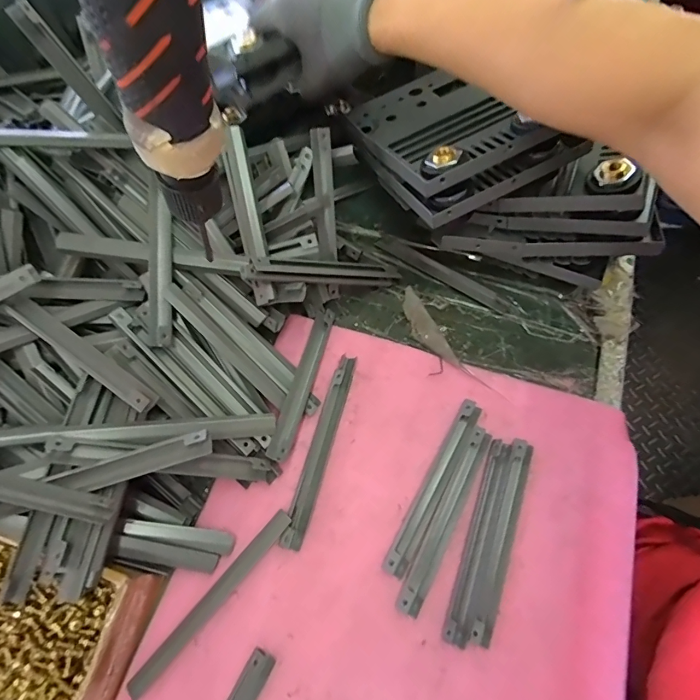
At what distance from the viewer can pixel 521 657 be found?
0.947 ft

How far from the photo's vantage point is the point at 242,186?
363 mm

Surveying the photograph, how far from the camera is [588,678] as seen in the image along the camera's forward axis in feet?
0.929

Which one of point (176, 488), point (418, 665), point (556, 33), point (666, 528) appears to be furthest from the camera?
point (666, 528)

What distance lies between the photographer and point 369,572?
314 millimetres

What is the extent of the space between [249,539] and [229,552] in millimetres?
17

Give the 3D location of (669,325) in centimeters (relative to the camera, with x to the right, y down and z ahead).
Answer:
(87.3, -6.6, 116.2)

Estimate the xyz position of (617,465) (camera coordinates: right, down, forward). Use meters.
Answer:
(0.210, 0.090, 0.334)

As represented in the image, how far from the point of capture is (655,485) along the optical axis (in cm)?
101.1

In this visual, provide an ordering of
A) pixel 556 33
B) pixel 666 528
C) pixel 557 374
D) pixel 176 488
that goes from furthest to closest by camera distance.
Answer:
pixel 666 528
pixel 557 374
pixel 176 488
pixel 556 33

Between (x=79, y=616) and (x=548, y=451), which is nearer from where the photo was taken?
(x=79, y=616)

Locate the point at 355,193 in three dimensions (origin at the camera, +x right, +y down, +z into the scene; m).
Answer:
(0.006, -0.172, 0.468)

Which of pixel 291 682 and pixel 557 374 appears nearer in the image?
pixel 291 682

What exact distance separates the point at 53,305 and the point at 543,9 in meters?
0.402

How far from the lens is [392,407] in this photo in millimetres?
368

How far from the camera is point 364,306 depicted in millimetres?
415

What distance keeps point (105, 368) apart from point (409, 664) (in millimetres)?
297

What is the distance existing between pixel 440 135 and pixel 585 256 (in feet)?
0.547

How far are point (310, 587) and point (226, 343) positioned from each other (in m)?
0.196

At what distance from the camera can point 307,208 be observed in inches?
14.32

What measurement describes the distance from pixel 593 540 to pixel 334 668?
20.7cm

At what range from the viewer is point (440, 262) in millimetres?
430

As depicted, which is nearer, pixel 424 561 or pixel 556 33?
pixel 556 33
